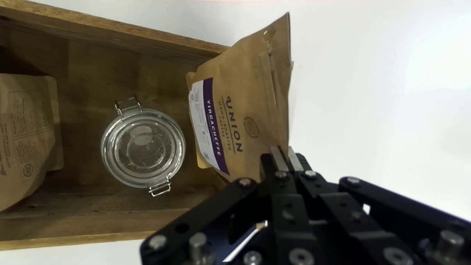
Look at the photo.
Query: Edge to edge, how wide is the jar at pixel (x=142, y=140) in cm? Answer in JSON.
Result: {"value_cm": 9.3}
